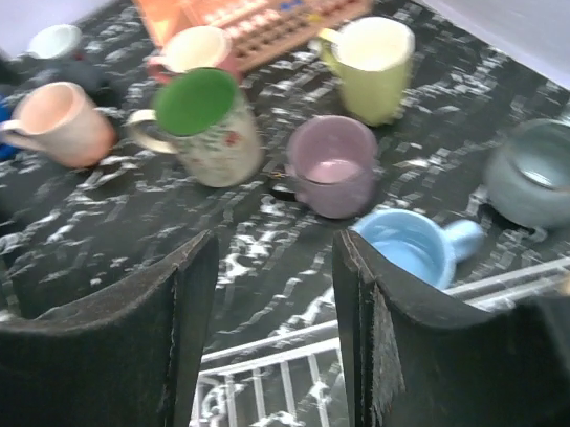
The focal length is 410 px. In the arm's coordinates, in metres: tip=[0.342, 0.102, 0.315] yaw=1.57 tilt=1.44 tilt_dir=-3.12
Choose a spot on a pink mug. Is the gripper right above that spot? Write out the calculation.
Pink mug: at (198, 46)
Where the gripper would land: (336, 366)
Gap right in the picture ~ -0.145 m
Gap up in the picture ~ 0.371 m
Picture right, in the arm's axes = (cos(yaw), sin(yaw)) = (cos(1.57), sin(1.57)) = (0.001, 1.000)
Picture up, in the arm's axes = (-sin(yaw), cos(yaw)) = (-1.000, 0.001)
Move = gap right * picture right + gap up * picture up = -0.145 * (0.001, 1.000) + 0.371 * (-1.000, 0.001) = (-0.371, -0.145) m
Goal = tip + move = (0.342, 0.102) + (-0.371, -0.145) = (-0.029, -0.043) m
Length of the move = sqrt((-0.371)**2 + (-0.145)**2) = 0.398 m
Lined up (within 0.02 m)? 0.398 >= 0.02, so no
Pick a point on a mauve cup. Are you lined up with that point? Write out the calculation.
Mauve cup: at (331, 153)
Where the gripper would land: (336, 366)
Gap right in the picture ~ 0.011 m
Gap up in the picture ~ 0.227 m
Picture right, in the arm's axes = (cos(yaw), sin(yaw)) = (cos(1.57), sin(1.57)) = (0.001, 1.000)
Picture up, in the arm's axes = (-sin(yaw), cos(yaw)) = (-1.000, 0.001)
Move = gap right * picture right + gap up * picture up = 0.011 * (0.001, 1.000) + 0.227 * (-1.000, 0.001) = (-0.227, 0.011) m
Goal = tip + move = (0.342, 0.102) + (-0.227, 0.011) = (0.115, 0.113) m
Length of the move = sqrt((-0.227)**2 + 0.011**2) = 0.227 m
Lined up (within 0.02 m)? 0.227 >= 0.02, so no
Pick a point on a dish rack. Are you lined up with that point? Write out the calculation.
Dish rack: at (249, 396)
Where the gripper would land: (336, 366)
Gap right in the picture ~ -0.087 m
Gap up in the picture ~ -0.023 m
Picture right, in the arm's axes = (cos(yaw), sin(yaw)) = (cos(1.57), sin(1.57)) = (0.001, 1.000)
Picture up, in the arm's axes = (-sin(yaw), cos(yaw)) = (-1.000, 0.001)
Move = gap right * picture right + gap up * picture up = -0.087 * (0.001, 1.000) + (-0.023) * (-1.000, 0.001) = (0.023, -0.087) m
Goal = tip + move = (0.342, 0.102) + (0.023, -0.087) = (0.365, 0.015) m
Length of the move = sqrt(0.023**2 + (-0.087)**2) = 0.090 m
Lined up (within 0.02 m)? 0.090 >= 0.02, so no
